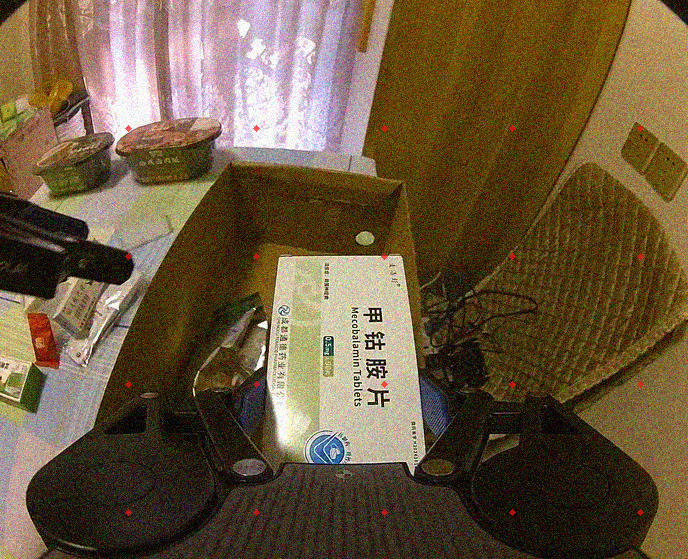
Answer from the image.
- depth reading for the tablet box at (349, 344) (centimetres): 13.5
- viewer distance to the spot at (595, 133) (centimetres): 48.6
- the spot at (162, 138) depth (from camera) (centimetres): 45.0
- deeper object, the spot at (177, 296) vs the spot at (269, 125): spot at (269, 125)
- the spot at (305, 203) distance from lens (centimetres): 38.1
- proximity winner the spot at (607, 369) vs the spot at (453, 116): spot at (607, 369)
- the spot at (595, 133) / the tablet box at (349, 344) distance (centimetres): 77.5
